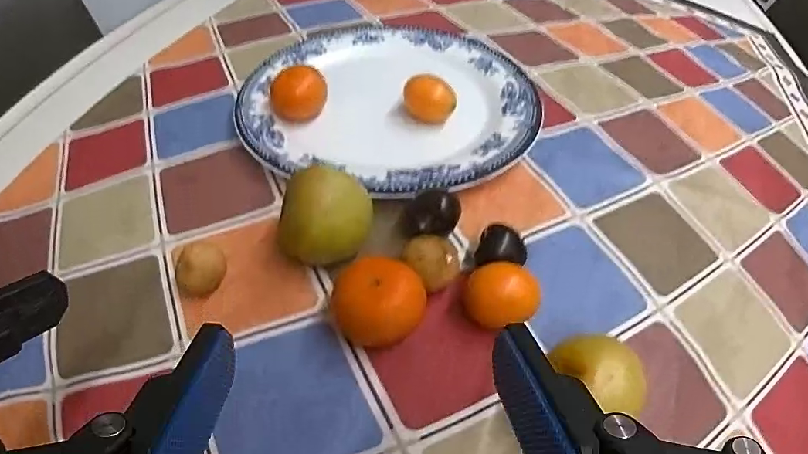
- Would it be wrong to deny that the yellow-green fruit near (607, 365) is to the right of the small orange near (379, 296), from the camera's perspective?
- yes
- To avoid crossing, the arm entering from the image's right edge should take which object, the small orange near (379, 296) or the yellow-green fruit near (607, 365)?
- the yellow-green fruit
